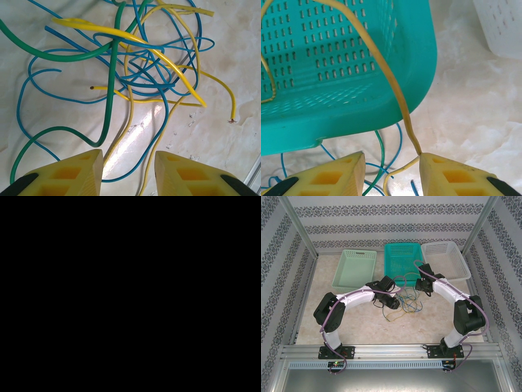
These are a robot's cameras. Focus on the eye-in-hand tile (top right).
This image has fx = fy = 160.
How should the TCP move, along its own three axes, to reach the teal basket at x=342, y=110? I need it in m. Just the number. Count right and down and forward as positive.
[-0.024, -0.035, -0.002]
